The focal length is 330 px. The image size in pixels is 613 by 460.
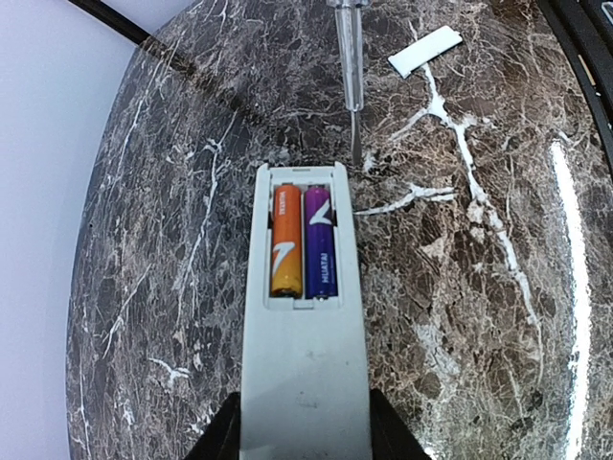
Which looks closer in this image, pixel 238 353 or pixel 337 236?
pixel 337 236

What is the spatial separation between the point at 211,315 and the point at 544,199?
273 mm

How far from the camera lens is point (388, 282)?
0.670 feet

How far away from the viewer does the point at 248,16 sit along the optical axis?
383 millimetres

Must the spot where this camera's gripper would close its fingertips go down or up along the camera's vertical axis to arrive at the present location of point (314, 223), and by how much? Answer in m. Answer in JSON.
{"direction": "up", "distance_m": 0.057}

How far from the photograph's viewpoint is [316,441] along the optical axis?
0.238 feet

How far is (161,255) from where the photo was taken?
0.341 meters

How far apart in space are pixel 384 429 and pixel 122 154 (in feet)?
1.757

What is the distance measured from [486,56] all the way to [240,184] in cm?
23.8

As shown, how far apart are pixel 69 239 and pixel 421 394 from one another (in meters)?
0.624

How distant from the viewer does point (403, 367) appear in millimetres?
184

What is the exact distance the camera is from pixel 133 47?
66.6cm

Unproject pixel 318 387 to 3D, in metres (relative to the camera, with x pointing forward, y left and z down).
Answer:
(0.081, -0.005, 0.042)

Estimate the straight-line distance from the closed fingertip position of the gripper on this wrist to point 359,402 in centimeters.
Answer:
2.2

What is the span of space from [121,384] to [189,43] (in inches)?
20.15

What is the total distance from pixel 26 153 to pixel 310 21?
54.3cm

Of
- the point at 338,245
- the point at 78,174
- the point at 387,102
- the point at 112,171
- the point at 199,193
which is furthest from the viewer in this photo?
the point at 78,174

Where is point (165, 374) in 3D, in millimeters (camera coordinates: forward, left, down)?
(296, 136, 146)

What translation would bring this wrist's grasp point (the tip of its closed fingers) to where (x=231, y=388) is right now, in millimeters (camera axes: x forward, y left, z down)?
(156, 58, 77)

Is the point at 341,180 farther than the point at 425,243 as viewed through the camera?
No

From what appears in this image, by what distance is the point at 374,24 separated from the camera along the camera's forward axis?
0.861 feet

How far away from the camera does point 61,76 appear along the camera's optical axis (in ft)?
1.665

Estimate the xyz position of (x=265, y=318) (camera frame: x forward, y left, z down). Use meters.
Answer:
(0.093, 0.010, 0.025)

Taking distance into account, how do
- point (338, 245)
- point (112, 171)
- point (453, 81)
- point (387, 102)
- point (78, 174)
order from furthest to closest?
point (78, 174), point (112, 171), point (387, 102), point (453, 81), point (338, 245)

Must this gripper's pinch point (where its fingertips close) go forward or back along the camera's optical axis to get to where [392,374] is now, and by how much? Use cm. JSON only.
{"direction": "forward", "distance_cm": 9.5}

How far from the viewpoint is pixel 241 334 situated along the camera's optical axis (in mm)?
256

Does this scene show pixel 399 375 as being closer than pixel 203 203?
Yes
